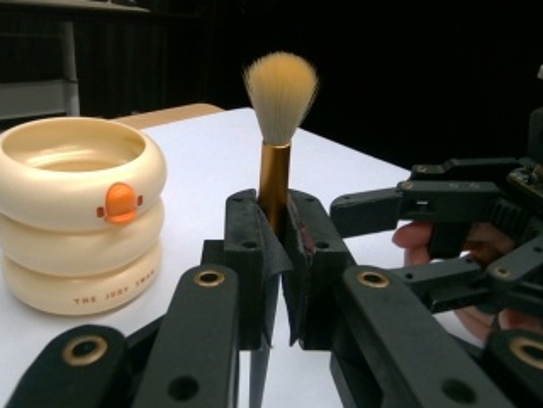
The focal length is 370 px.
Swinging the camera left or right would put the orange duck bill closer to the centre of view. Which is it? Format: JSON
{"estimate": "left"}
Where, left or right, would the orange duck bill be in a top-bottom flipped copy of the picture? Format: JSON
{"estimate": "left"}
